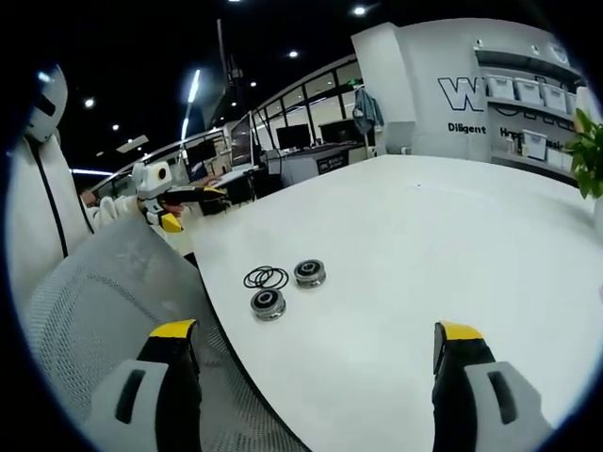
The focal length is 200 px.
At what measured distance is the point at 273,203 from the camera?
631 millimetres

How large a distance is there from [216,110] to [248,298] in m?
0.780

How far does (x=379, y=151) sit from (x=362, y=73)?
1.181m

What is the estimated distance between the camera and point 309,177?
2.403 meters

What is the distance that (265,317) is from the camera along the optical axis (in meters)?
0.215

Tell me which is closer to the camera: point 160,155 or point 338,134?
point 338,134

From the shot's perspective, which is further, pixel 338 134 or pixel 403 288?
pixel 338 134

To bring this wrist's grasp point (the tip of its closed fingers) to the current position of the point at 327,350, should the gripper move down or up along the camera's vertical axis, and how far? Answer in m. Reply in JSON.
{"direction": "down", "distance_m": 0.053}

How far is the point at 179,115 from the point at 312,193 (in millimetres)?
4999

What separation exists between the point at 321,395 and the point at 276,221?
410 millimetres

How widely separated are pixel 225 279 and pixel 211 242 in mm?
198

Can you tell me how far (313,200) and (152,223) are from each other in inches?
16.83

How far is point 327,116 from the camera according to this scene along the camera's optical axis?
377.5 cm

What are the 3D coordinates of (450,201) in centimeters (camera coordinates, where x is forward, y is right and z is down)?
(38.6, 33.0, -6.9)

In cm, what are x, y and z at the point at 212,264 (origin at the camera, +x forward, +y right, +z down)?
(36.6, -20.0, 6.7)

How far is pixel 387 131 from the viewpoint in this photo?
221.8 centimetres

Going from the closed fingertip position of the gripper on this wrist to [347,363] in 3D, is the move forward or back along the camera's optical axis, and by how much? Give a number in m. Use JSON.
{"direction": "forward", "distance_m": 0.024}

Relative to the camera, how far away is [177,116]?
3.406 metres

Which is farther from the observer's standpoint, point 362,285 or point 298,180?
point 298,180

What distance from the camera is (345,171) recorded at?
33.75 inches

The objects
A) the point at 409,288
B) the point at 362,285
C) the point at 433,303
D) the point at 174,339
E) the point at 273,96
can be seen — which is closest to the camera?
the point at 174,339

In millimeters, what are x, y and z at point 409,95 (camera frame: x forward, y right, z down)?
(1802, 1198, -1656)

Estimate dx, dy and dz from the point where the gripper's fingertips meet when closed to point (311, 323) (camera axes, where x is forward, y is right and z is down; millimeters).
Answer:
(75, -4, 39)

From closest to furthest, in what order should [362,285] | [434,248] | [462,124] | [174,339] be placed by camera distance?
[174,339], [362,285], [434,248], [462,124]

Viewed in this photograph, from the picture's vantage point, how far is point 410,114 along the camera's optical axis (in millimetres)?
1906

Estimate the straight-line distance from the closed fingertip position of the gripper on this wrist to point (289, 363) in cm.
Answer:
7.7

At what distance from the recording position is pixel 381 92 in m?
2.034
